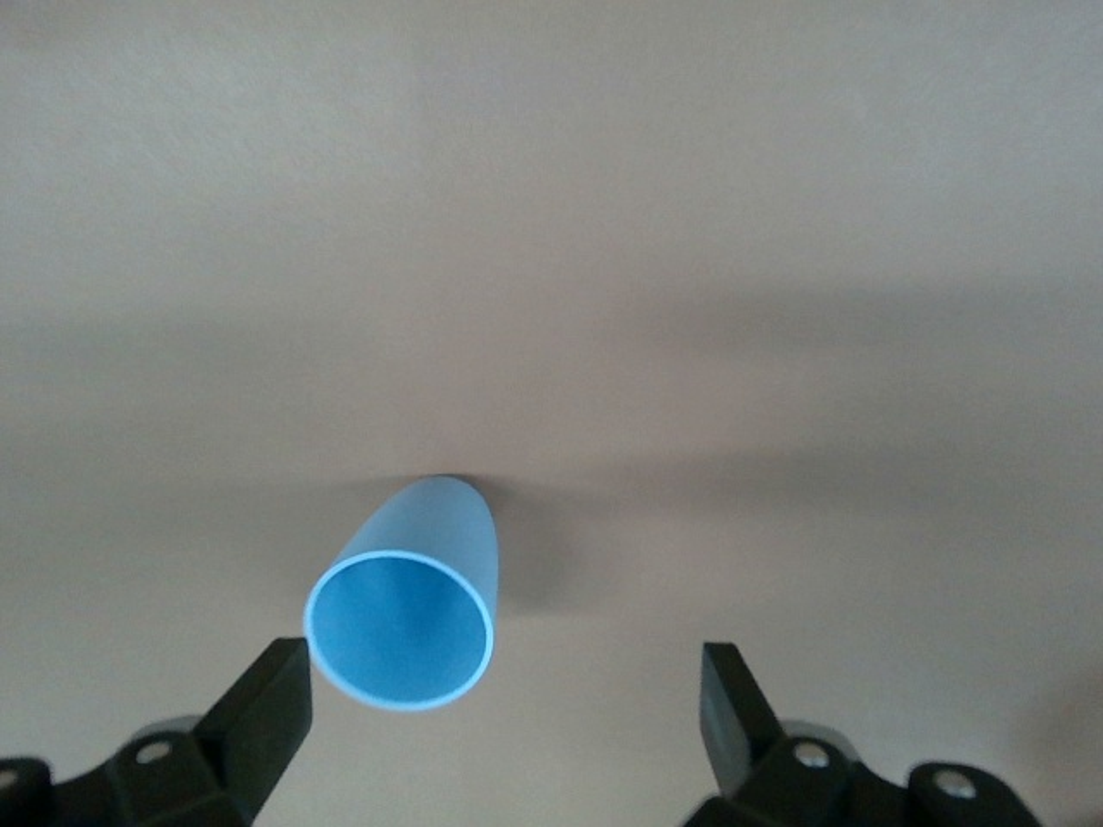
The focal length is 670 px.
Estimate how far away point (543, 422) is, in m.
0.36
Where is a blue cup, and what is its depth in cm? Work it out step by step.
Pixel: (400, 612)
Endpoints: (348, 693), (490, 515)
Size in pixels = sqrt((490 - 348)**2 + (693 - 515)**2) = 228 px
Real size ~ 10.5 cm
Distance from the camera = focal length * real size / size in pixels = 670 * 10.5 / 228 = 30.9 cm
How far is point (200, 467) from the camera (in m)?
0.37
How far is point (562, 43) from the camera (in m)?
0.30
